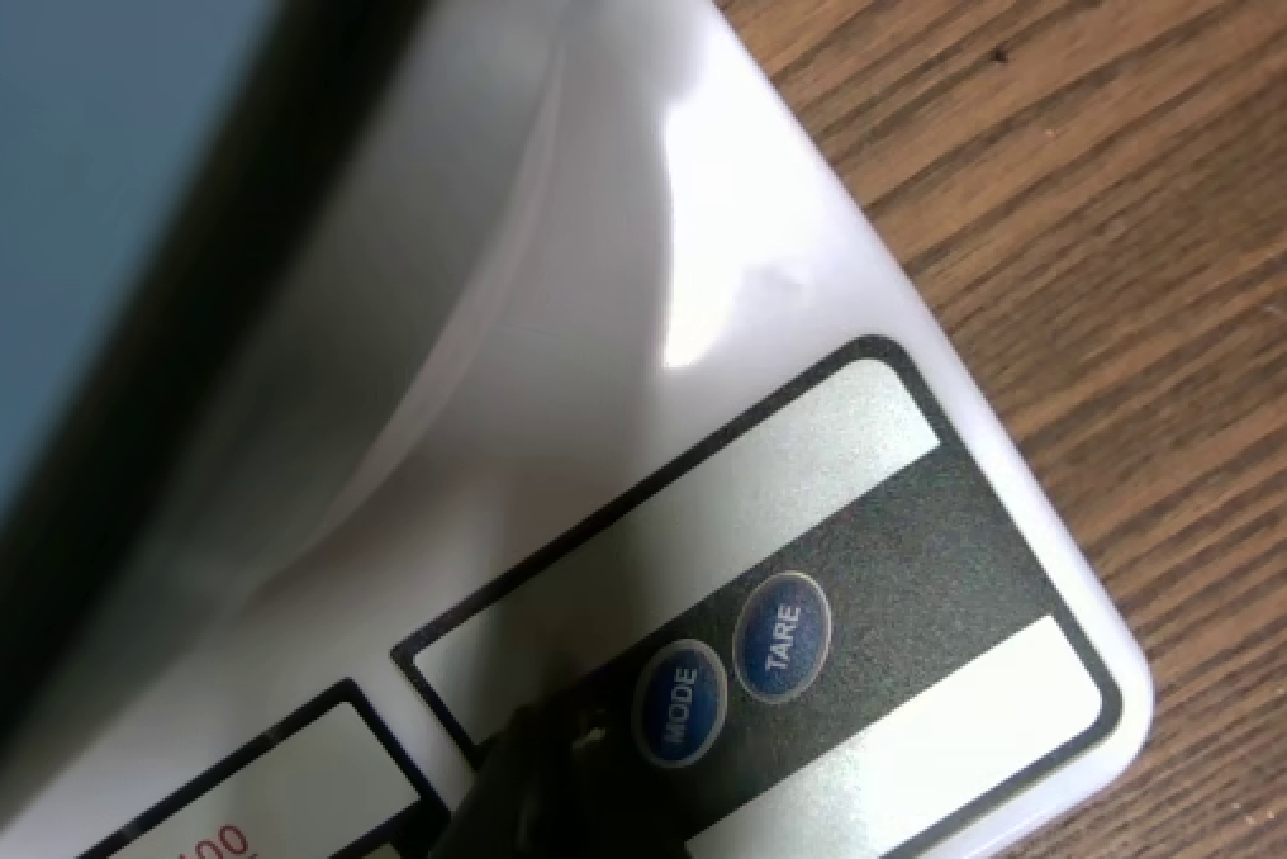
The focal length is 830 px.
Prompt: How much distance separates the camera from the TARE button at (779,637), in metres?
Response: Approx. 0.10 metres.

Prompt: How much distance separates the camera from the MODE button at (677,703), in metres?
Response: Approx. 0.10 metres.

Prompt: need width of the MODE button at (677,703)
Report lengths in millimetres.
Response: Approx. 10 millimetres.

